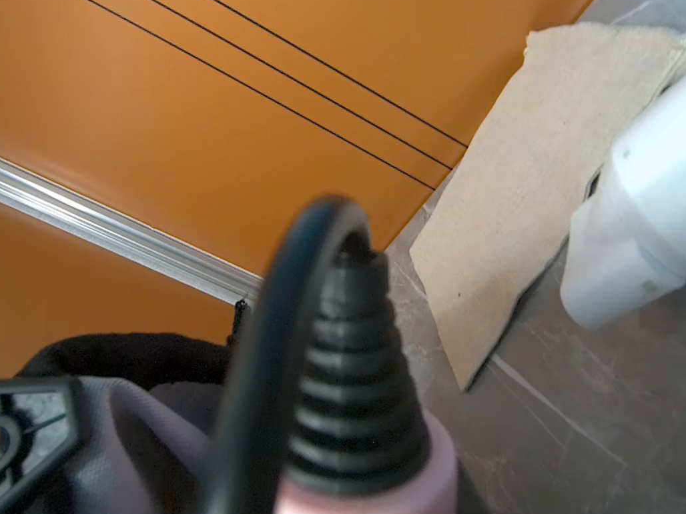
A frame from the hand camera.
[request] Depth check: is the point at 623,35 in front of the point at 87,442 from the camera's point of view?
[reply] no
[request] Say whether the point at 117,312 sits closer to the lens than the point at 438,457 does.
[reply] no
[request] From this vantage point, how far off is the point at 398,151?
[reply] 54.4 cm
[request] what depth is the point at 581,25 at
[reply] 32.0 cm
